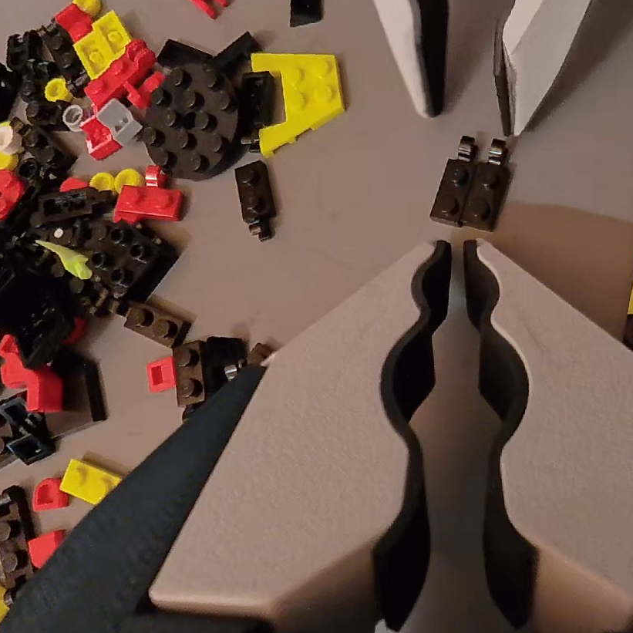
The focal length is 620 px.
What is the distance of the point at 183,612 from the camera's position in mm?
69

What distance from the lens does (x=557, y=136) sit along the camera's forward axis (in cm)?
14.6

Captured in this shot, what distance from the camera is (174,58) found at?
0.20m

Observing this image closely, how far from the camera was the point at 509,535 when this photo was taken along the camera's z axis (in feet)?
0.23

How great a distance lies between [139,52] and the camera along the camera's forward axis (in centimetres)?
19.8

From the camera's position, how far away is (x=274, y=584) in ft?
0.23

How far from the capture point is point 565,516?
68 millimetres

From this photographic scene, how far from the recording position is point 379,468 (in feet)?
0.26
